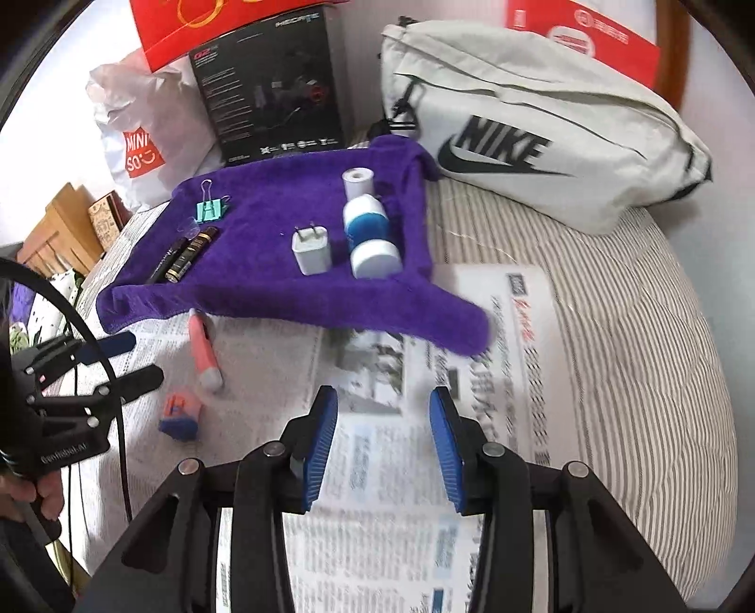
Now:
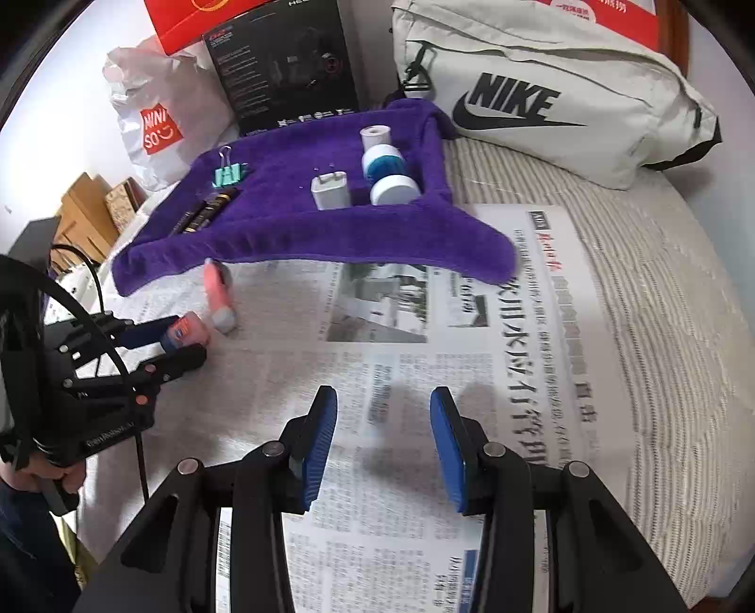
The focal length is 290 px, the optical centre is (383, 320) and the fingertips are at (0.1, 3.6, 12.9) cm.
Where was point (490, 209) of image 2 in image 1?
[470, 271]
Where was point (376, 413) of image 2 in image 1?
[356, 480]
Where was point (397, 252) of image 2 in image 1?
[375, 324]
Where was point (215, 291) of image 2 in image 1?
[201, 348]
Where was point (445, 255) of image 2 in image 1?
[421, 329]
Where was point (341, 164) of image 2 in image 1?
[323, 208]
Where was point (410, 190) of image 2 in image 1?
[390, 259]
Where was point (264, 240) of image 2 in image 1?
[247, 305]
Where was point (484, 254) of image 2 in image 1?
[459, 330]
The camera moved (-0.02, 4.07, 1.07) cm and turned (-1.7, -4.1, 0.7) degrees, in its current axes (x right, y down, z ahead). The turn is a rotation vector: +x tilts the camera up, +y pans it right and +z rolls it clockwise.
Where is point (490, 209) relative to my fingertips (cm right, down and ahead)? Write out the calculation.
In image 1: (470, 271)
Lens distortion: too large to triangulate
Estimated depth ≈ 20.7 cm
Right of the camera ≈ 8.5 cm
Down from the camera ≈ -8.9 cm
From the fingertips = (right, down, depth) − fingertips = (8.5, -8.9, 20.7) − (0.1, 3.6, 12.9) = (8.4, -12.5, 7.8) cm
Between the fingers? no
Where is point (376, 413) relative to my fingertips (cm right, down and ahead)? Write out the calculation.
In image 1: (356, 480)
Lens distortion: too large to triangulate
Estimated depth ≈ 14.2 cm
Right of the camera ≈ -0.4 cm
Down from the camera ≈ 4.7 cm
From the fingertips = (right, down, depth) − fingertips = (-0.4, 4.7, 14.2) − (0.1, 3.6, 12.9) = (-0.5, 1.1, 1.3) cm
Between the fingers? maybe
